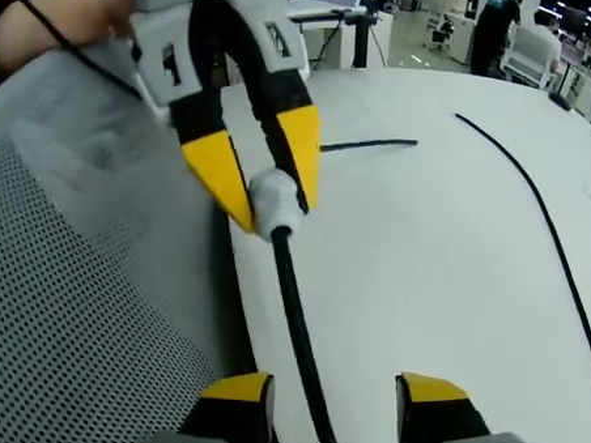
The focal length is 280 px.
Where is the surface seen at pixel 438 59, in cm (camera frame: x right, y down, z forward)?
(195.5, -249.4, 316.7)

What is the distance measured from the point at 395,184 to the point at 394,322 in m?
0.16

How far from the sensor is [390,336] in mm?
182

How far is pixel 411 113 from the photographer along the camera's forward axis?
1.307ft

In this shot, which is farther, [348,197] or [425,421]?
[348,197]

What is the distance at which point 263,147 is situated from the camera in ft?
1.14

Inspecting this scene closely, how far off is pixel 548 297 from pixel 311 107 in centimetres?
27.4

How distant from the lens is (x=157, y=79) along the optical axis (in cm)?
10.4

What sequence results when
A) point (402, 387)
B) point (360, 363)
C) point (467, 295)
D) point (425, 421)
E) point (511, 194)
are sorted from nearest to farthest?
point (425, 421)
point (402, 387)
point (360, 363)
point (467, 295)
point (511, 194)

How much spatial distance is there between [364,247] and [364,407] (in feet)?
0.44

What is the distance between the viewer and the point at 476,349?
0.535 ft

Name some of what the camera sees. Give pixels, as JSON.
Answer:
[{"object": "cable gland", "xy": [276, 196]}]

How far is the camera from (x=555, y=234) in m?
0.22

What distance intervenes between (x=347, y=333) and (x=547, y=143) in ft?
1.83

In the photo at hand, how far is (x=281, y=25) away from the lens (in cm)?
12.1

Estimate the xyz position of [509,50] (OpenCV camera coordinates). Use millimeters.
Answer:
(1990, -1851, 1736)

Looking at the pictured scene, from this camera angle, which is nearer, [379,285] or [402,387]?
[402,387]

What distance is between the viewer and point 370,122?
0.38 m
